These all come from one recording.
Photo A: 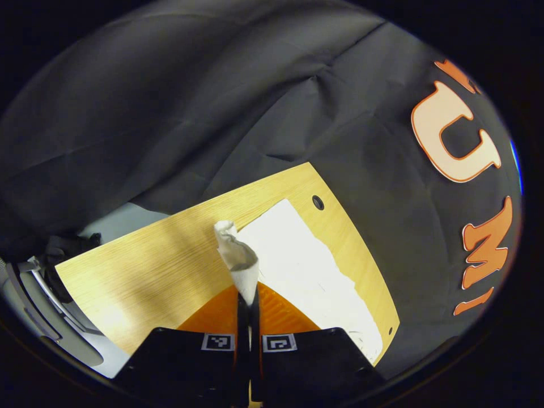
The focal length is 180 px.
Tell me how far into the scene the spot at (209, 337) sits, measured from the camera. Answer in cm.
5.6cm
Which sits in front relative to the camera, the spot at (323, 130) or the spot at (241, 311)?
the spot at (241, 311)
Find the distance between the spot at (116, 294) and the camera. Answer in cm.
14.0cm
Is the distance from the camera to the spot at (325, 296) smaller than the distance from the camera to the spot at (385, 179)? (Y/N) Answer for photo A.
Y
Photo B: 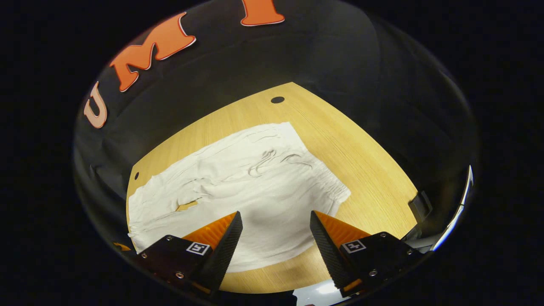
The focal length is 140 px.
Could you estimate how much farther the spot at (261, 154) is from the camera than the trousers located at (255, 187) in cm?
5.3cm
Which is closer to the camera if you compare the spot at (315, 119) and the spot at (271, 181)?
the spot at (271, 181)
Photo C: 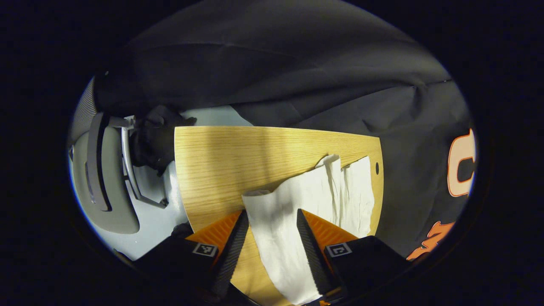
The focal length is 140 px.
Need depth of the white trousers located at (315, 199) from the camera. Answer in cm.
19.3cm
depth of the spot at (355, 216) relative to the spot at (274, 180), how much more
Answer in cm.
11.1cm
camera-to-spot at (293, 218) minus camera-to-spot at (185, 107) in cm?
-37.3cm
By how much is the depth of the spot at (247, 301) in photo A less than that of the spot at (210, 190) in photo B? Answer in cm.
19.0cm
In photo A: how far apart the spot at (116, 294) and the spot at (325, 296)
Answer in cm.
40.2cm
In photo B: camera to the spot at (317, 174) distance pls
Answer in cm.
25.0cm
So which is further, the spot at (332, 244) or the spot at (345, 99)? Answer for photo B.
the spot at (345, 99)
